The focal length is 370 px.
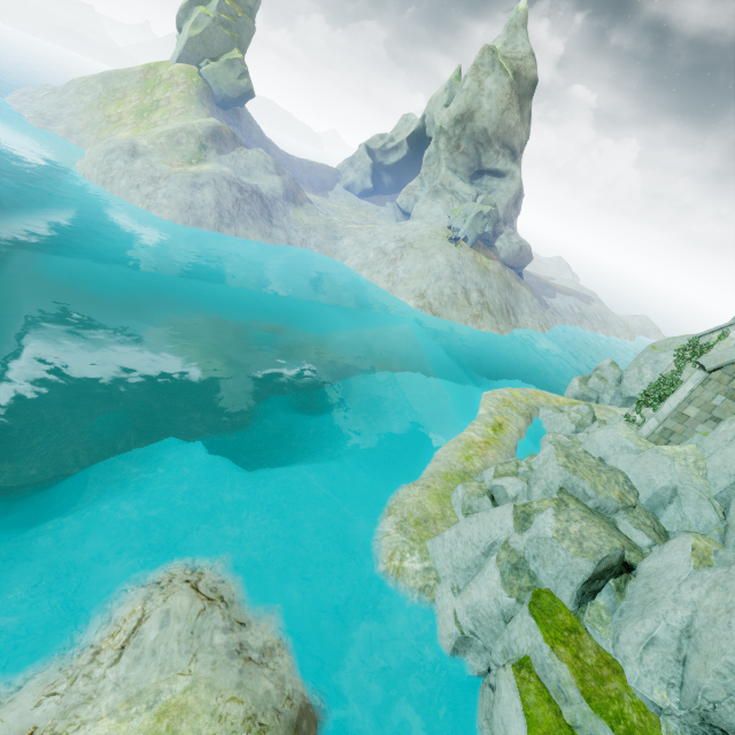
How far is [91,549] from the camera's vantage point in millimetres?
10352

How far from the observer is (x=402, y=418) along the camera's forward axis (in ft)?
72.2

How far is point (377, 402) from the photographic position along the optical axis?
24016 mm

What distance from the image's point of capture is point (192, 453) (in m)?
14.2

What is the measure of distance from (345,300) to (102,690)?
34498mm

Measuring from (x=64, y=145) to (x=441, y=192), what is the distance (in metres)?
45.8

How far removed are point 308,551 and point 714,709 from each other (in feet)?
34.0

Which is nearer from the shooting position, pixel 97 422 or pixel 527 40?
pixel 97 422

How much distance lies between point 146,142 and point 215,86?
67.7ft

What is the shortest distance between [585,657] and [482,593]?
261 centimetres

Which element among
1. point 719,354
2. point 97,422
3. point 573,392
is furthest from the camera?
point 573,392

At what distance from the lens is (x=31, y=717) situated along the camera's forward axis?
275 inches

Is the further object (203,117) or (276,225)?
(203,117)

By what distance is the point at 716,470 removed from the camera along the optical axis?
40.9 ft

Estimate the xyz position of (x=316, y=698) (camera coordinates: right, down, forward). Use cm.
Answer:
(-126, 820, 909)

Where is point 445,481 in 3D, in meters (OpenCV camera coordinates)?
(3.50, 5.16, 16.61)

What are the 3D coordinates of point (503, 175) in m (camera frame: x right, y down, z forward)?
(18.63, -26.34, 50.31)

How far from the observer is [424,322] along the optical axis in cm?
3697

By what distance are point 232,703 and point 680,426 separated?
58.0 ft

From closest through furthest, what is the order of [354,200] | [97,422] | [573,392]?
[97,422] → [573,392] → [354,200]

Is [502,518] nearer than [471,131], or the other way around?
[502,518]

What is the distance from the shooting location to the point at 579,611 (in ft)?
32.5

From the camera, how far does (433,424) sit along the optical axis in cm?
2252
